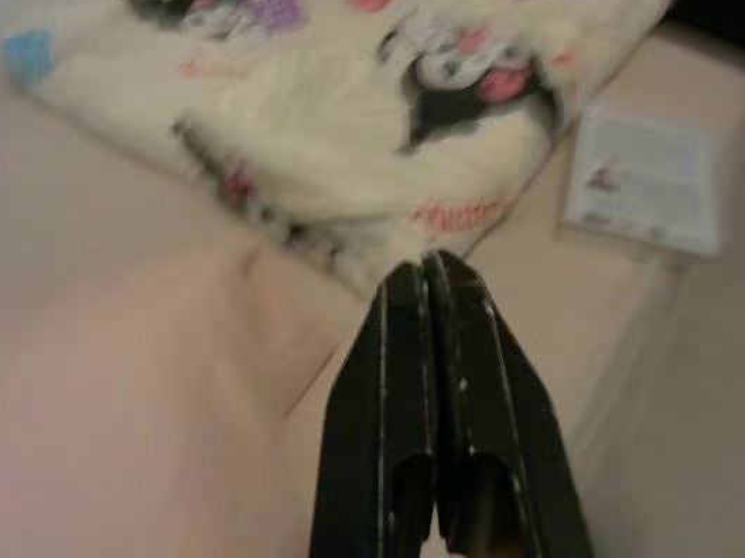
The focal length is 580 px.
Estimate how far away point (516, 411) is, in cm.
7.3
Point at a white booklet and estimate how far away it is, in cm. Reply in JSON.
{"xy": [645, 175], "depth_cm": 63.2}
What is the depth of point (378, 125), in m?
0.57
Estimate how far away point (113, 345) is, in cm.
32.7
